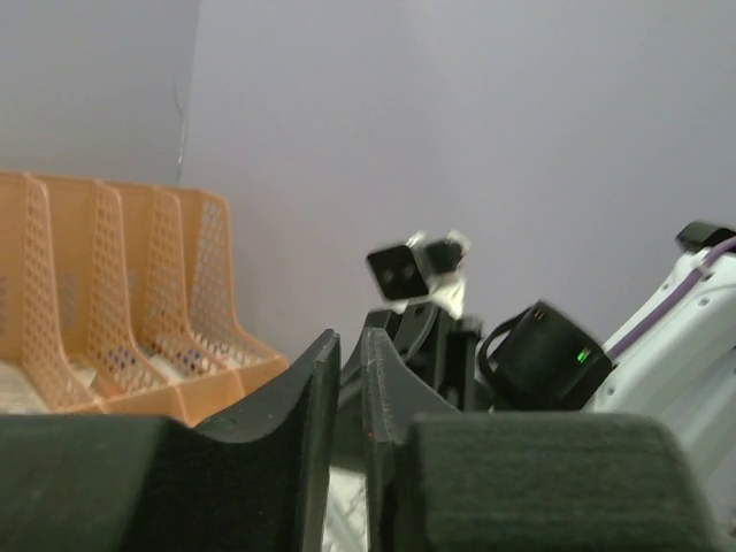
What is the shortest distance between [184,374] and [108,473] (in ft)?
2.25

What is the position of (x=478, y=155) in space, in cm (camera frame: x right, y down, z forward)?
(15.7, -18.6, 66.3)

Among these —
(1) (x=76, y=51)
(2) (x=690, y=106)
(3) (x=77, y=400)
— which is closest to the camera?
(3) (x=77, y=400)

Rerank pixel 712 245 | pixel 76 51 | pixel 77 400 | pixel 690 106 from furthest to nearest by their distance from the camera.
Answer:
pixel 76 51, pixel 690 106, pixel 77 400, pixel 712 245

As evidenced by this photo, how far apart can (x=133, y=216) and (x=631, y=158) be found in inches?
28.05

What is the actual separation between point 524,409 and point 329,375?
227 millimetres

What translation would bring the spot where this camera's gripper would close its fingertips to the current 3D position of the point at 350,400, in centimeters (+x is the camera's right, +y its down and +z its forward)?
(-0.3, 3.8, 6.5)

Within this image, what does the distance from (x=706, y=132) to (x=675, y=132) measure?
0.110ft

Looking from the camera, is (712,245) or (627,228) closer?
(712,245)

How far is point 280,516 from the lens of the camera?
0.06 metres

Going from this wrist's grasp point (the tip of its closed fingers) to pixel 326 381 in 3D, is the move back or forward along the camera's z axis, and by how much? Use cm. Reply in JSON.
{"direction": "back", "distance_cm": 4.1}

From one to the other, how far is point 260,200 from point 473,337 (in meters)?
0.62

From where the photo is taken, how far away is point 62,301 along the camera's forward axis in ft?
2.07

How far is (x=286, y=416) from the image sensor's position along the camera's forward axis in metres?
0.08

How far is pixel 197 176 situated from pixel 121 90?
19.3 centimetres

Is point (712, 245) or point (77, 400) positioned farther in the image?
point (77, 400)

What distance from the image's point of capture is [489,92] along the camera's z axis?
0.64 metres

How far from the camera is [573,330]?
30.2 cm

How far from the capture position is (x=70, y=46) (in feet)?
1.95

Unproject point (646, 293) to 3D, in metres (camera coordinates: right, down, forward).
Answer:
(0.375, 0.016, 0.610)

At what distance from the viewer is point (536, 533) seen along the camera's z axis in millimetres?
29

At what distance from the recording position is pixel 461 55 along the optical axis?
64.6cm

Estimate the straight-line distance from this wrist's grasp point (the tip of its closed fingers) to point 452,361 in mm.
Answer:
132

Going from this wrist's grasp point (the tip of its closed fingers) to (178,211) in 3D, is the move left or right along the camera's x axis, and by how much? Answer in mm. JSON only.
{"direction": "left", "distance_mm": 272}

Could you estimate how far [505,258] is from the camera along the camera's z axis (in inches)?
26.55

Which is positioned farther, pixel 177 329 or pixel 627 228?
pixel 177 329

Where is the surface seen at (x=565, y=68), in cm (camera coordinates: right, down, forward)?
(26.0, -28.8, 60.2)
